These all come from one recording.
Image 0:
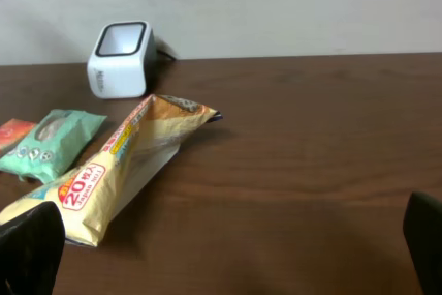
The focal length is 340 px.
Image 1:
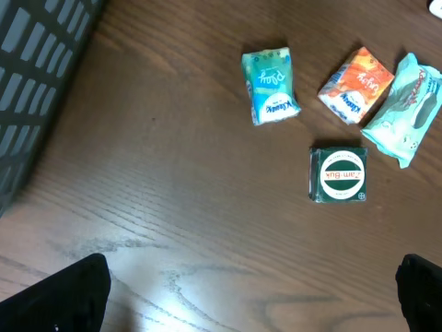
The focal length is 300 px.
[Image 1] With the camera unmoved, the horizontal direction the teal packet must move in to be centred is left.
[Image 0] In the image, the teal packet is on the left.
